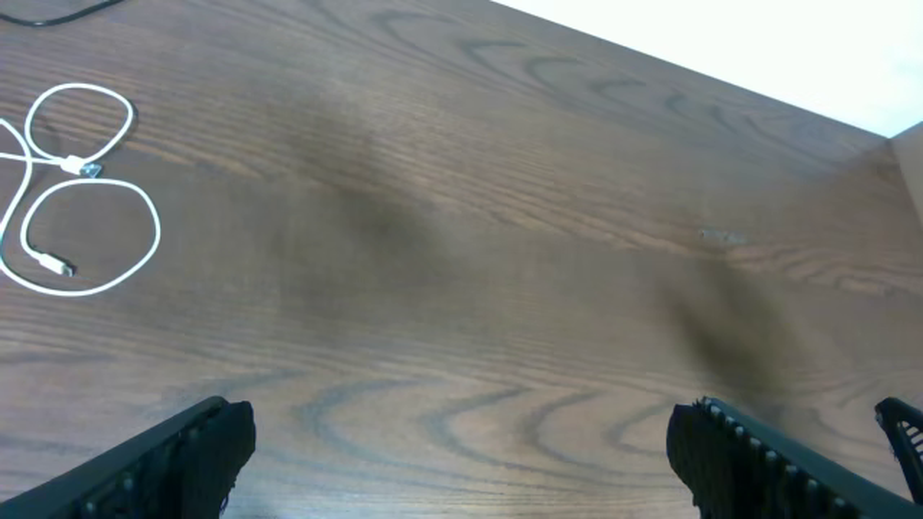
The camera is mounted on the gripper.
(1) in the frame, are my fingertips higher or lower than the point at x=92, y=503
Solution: higher
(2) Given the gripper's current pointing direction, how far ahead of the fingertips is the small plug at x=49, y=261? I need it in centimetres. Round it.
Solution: approx. 26 centimetres
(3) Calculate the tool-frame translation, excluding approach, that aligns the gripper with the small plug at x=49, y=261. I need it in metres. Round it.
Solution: left 0.33 metres; down 0.09 metres
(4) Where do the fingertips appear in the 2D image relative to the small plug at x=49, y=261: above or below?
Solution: below
